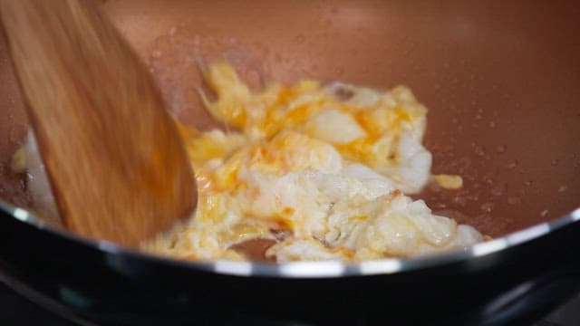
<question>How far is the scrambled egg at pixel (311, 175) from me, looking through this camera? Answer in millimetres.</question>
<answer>489</answer>
